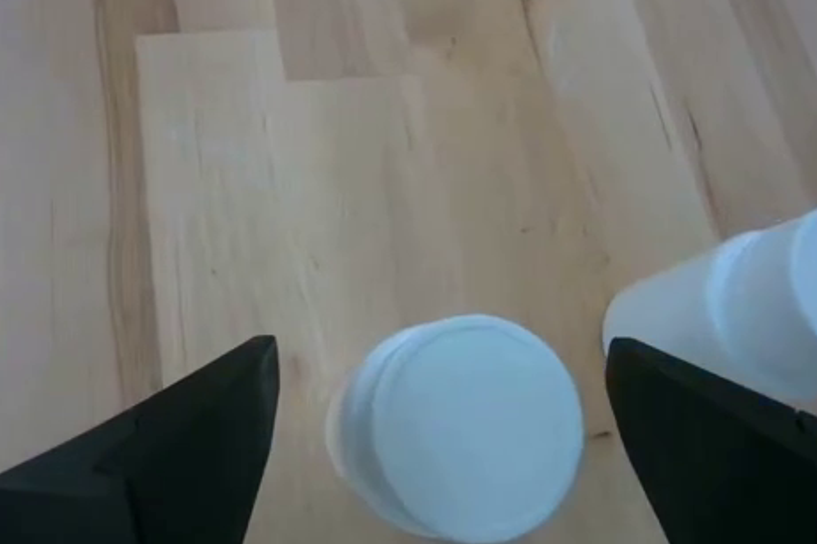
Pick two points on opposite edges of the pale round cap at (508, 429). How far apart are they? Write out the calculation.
Actual span ≈ 3.4 cm
Edge pixels: (373, 429), (582, 429)
Apparent span = 582 - 373 = 209 px
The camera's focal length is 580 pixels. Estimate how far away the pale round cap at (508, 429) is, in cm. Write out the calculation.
Distance = focal length × actual span / apparent span = 580 × 3.4 / 209 = 9.4 cm
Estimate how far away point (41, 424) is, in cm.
14.1
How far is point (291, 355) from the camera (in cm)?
15.7
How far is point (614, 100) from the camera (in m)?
0.202
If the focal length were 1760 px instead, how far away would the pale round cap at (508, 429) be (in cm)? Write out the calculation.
Distance = focal length × actual span / apparent span = 1760 × 3.4 / 209 = 28.6 cm
